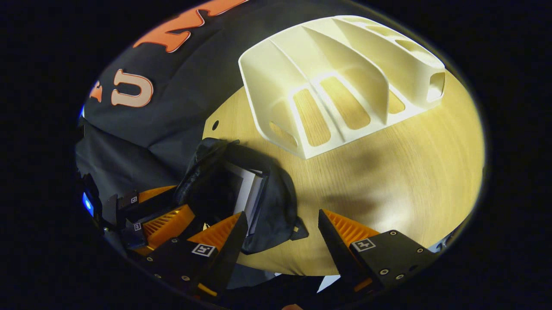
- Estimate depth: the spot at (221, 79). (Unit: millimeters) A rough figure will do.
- 463 mm
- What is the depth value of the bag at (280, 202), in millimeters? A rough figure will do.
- 229 mm
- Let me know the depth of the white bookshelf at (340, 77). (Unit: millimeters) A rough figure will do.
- 248 mm
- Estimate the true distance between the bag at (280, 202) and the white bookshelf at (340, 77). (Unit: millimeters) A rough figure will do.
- 337 mm
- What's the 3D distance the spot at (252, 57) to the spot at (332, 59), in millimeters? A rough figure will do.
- 184 mm
